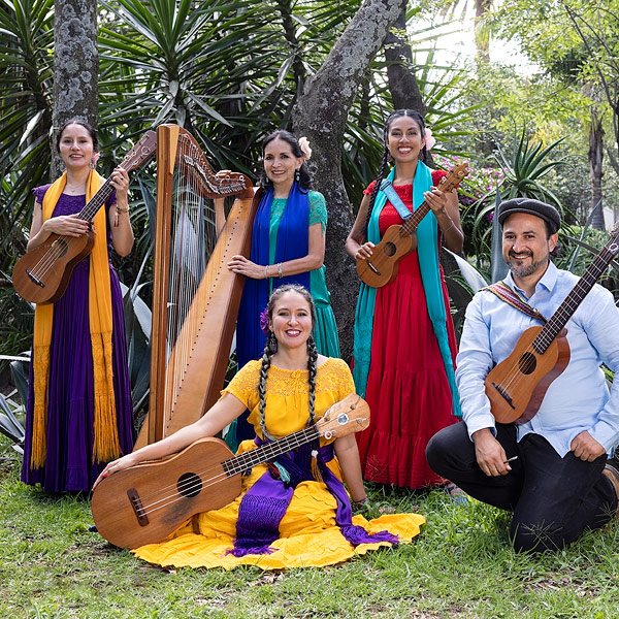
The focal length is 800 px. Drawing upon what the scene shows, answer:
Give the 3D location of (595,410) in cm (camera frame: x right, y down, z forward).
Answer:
(111, 39, 311)

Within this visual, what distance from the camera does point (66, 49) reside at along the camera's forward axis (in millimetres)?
4730

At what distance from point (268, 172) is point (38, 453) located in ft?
6.01

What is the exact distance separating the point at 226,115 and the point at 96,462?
10.8 feet

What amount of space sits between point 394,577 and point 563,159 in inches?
197

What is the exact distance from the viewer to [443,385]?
3.93 metres

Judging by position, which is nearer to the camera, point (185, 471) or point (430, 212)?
point (185, 471)

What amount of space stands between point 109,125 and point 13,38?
101 cm

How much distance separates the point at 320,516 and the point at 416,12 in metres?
4.50

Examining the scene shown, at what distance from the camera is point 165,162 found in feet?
9.63

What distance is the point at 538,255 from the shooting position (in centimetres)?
313

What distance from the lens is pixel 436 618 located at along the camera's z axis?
2602 mm

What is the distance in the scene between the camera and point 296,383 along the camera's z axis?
3.49m

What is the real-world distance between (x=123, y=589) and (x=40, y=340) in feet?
5.20

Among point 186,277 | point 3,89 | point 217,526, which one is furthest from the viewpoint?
point 3,89

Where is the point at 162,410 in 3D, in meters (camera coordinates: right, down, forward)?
(-0.57, 0.39, 3.12)

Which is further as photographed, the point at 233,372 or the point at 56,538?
the point at 233,372

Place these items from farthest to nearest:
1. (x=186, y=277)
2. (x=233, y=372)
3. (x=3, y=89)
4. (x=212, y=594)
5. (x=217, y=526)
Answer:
(x=3, y=89) > (x=233, y=372) > (x=186, y=277) > (x=217, y=526) > (x=212, y=594)

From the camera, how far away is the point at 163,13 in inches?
226

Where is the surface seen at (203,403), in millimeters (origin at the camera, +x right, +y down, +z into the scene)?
(-474, 423, 3594)

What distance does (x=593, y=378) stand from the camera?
3.15 meters

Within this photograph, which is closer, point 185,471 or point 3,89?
point 185,471

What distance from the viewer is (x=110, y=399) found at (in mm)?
4020
